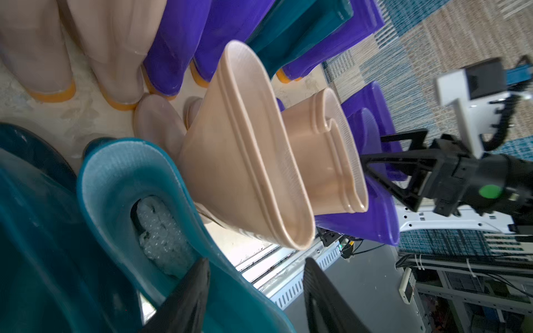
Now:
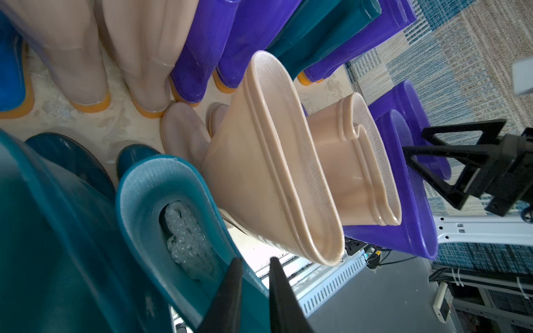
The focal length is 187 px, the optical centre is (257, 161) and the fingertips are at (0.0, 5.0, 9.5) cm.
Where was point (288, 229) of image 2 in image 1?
[262, 217]
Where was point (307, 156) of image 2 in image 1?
[281, 146]
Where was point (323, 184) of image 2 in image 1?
[295, 172]
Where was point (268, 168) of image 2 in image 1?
[242, 158]
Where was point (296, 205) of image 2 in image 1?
[269, 193]
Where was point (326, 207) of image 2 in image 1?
[298, 195]
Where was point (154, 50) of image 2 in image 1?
[124, 35]
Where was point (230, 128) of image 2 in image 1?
[205, 118]
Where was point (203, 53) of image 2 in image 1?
[178, 44]
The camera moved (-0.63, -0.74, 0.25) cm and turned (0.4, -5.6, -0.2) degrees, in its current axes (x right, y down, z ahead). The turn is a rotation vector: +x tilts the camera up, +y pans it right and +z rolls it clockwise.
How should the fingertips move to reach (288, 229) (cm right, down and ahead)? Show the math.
In image 1: (262, 217)
Lens distortion: small
With the camera's turn undone = (262, 217) rotated by (-0.4, 5.6, 0.2) degrees = (280, 219)
Parallax in y = 219 - 229 = -10 px
Pixels from centre = 219 - 161 = 58 px
Depth = (focal length * move down - pixels from centre * move ahead) / parallax = (187 * (-0.74) - 58 * 0.25) / (-10) = (-138.38 - 14.5) / (-10) = -152.88 / (-10) = 15.3 cm
Right of the camera: about 2.5 cm
Down from the camera: about 5.2 cm
From the fingertips = (right, down, depth) - fingertips = (2.5, 5.2, 15.3) - (0.0, 5.0, 9.5) = (2.5, 0.2, 5.8) cm
If I closed now, would that point be between the fingertips? no
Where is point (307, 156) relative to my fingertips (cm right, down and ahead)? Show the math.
In image 1: (281, 146)
Lens distortion: small
With the camera's turn undone = (281, 146) rotated by (-0.4, 5.6, 0.2) degrees = (300, 147)
Parallax in y = 147 - 156 = -9 px, too small to triangulate
Depth by eye: about 16.6 cm
Right of the camera = (x - centre x) * depth / focal length = (307 - 257) * 16.6 / 187 = 4.4 cm
Down from the camera = (y - centre y) * depth / focal length = (156 - 161) * 16.6 / 187 = -0.4 cm
From the fingertips = (right, down, depth) - fingertips = (4.4, -0.4, 16.6) - (0.0, 5.0, 9.5) = (4.4, -5.4, 7.1) cm
If I closed now, would that point be between the fingertips? no
